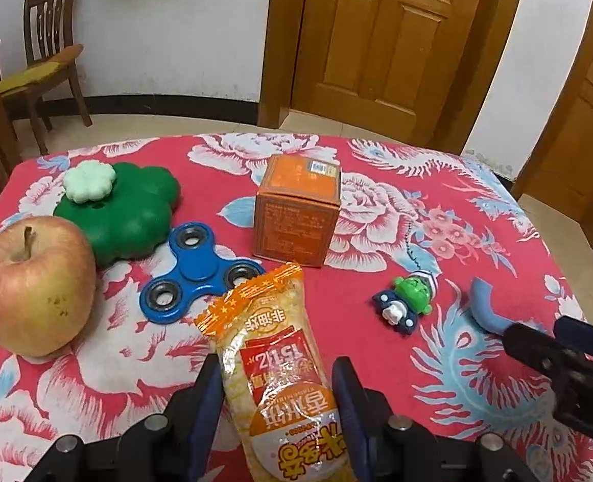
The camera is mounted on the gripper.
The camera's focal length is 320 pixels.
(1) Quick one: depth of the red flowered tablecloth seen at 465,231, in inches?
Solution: 9.6 in
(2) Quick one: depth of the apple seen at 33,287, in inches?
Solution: 3.8 in
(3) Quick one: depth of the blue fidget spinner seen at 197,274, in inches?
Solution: 6.5 in
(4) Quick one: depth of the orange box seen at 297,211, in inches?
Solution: 6.4 in
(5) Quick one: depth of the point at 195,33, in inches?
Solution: 46.0 in
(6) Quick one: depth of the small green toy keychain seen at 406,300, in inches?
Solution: 6.6 in
